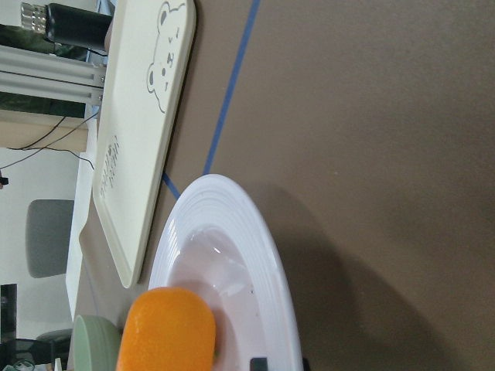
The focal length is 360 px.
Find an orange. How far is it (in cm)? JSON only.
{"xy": [178, 311], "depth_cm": 20.3}
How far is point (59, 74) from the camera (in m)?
0.569
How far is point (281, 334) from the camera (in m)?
0.119
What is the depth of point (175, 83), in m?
0.361
